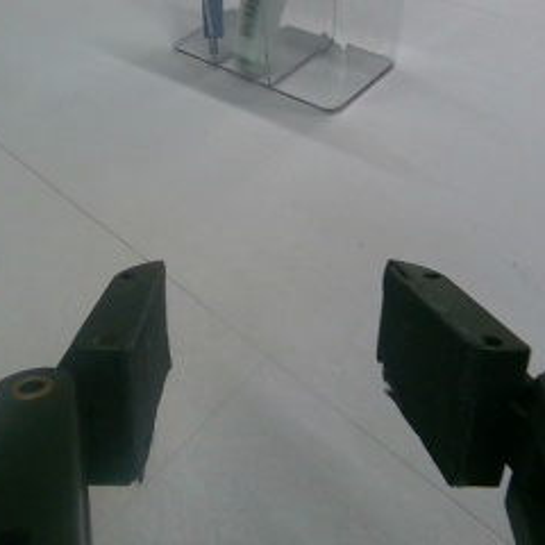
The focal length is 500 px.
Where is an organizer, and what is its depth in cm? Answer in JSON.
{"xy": [309, 48], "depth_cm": 23.0}
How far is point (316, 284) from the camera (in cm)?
18.9
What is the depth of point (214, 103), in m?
0.268
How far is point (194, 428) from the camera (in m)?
0.162
